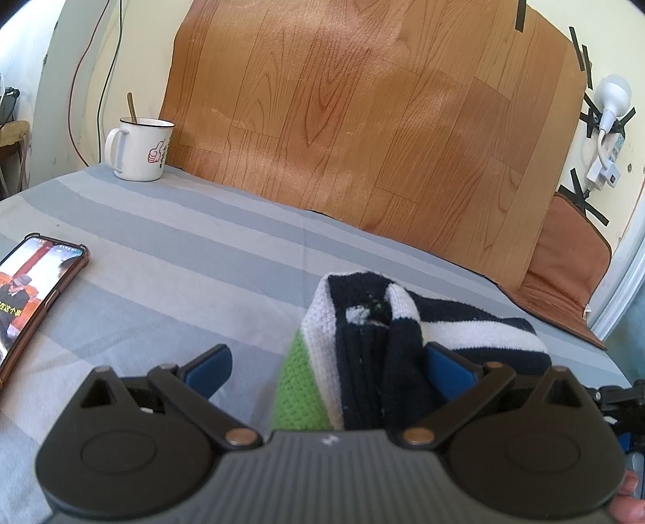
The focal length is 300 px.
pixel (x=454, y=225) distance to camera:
20.6 in
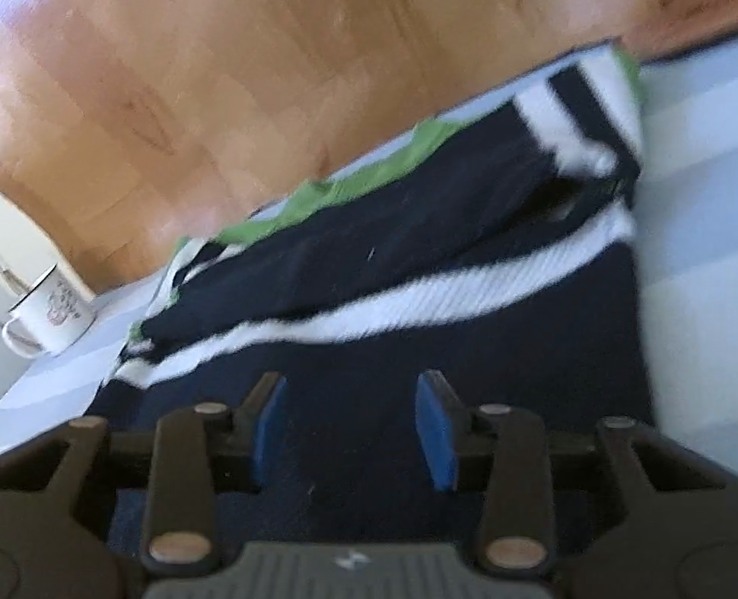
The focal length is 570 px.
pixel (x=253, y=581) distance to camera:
2.1 in
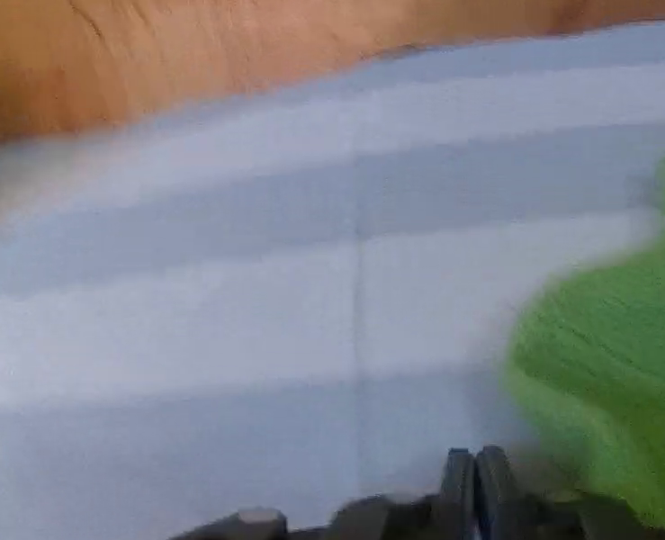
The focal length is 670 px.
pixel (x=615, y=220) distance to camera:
7.7 in
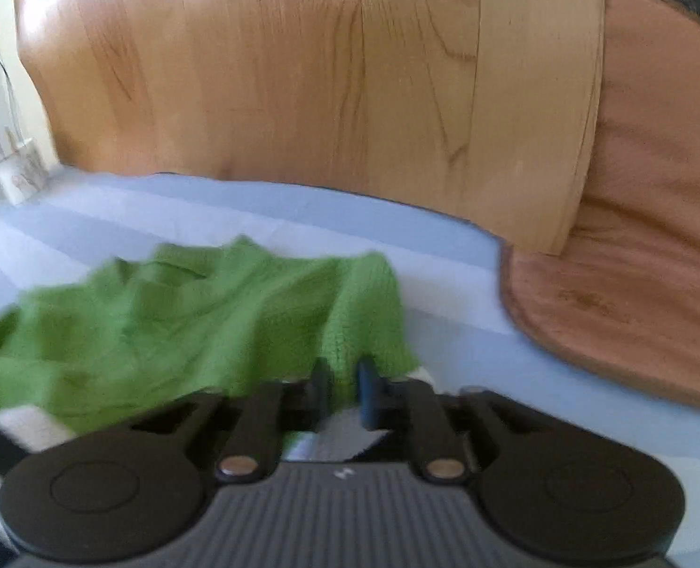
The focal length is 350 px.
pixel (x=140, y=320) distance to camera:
6.1 in
